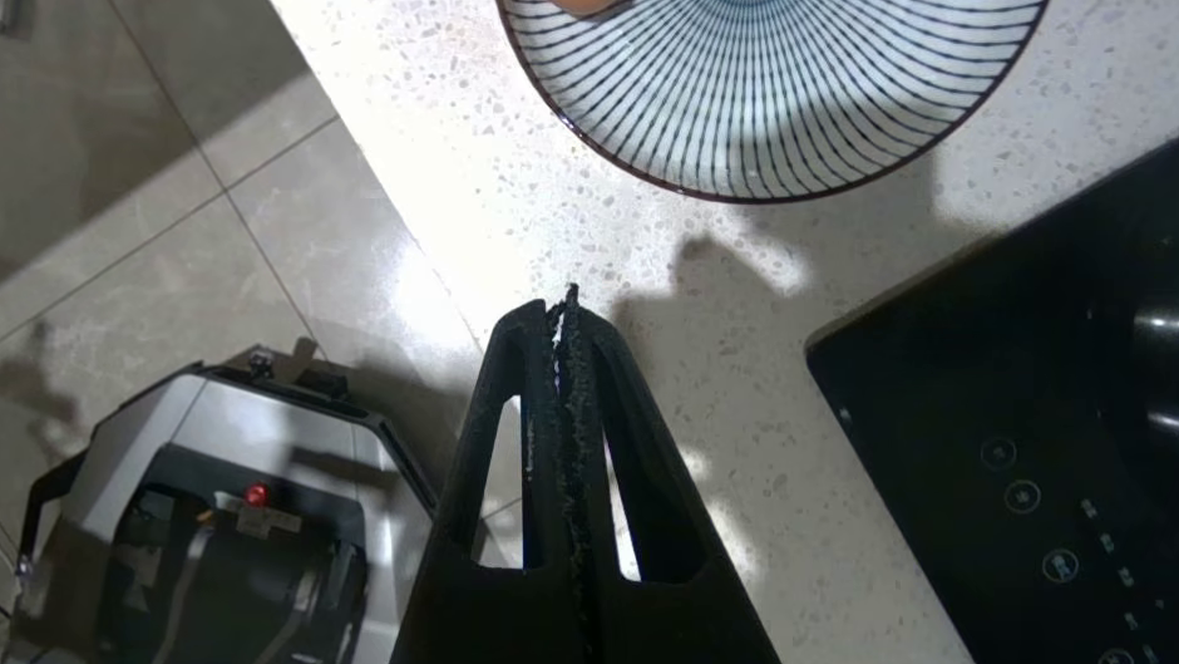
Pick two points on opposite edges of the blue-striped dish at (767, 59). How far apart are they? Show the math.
True size ≈ 16.0 cm
Edge pixels: (519, 59), (1015, 59)
Size in pixels = 1015 - 519 = 496 px
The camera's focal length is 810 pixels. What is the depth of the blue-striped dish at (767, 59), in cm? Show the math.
Depth = focal length · true size / size in pixels = 810 · 16.0 / 496 = 26.1 cm
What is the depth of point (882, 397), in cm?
27.4
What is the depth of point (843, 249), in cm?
27.6
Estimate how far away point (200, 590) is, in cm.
92.7
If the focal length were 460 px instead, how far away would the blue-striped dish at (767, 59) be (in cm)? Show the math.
Depth = focal length · true size / size in pixels = 460 · 16.0 / 496 = 14.8 cm
